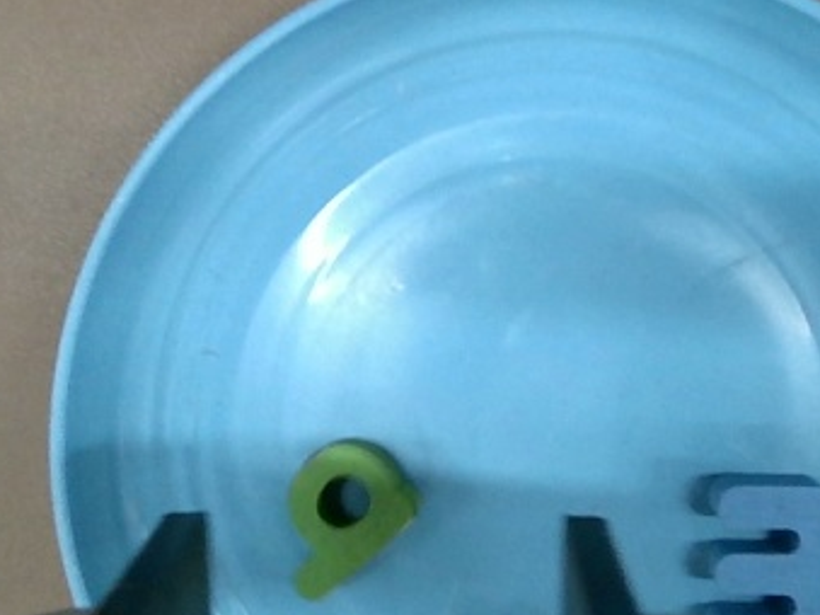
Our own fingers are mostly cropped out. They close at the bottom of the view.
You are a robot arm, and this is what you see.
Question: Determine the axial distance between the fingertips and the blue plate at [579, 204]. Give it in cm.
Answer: The blue plate at [579, 204] is 4.0 cm ahead.

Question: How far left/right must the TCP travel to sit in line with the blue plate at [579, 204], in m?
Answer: 0.039 m to the right, approximately.

